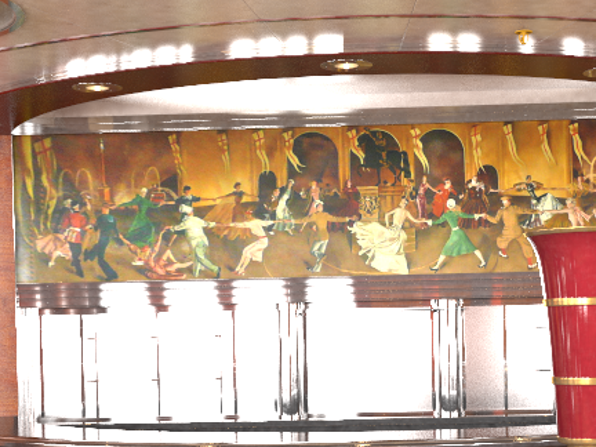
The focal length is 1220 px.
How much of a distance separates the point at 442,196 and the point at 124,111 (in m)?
2.90

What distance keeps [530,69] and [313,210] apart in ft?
9.42

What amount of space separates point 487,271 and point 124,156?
3379 millimetres

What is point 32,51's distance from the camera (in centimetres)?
822

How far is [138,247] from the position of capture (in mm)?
11016

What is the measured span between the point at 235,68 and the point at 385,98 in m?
2.65

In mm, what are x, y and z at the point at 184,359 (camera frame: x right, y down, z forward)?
(-1031, 1233, 11095)

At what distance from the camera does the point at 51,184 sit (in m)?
11.1

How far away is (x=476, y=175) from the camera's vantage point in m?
10.8

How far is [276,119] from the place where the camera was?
1092 centimetres

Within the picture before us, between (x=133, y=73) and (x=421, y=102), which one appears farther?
(x=421, y=102)

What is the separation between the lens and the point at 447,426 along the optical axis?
34.0 ft

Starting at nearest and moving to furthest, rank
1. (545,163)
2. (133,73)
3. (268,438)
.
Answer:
(268,438), (133,73), (545,163)

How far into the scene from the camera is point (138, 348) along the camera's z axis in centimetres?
1115

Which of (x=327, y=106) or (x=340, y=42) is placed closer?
(x=340, y=42)

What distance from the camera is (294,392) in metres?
10.8

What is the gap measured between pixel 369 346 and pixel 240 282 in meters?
1.29

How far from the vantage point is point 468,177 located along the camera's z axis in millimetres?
10780

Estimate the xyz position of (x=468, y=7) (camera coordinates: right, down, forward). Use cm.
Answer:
(99, -125, 722)

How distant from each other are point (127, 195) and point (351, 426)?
287cm

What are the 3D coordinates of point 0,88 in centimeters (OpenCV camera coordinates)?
(-218, -98, 928)

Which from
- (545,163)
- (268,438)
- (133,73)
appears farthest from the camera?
(545,163)
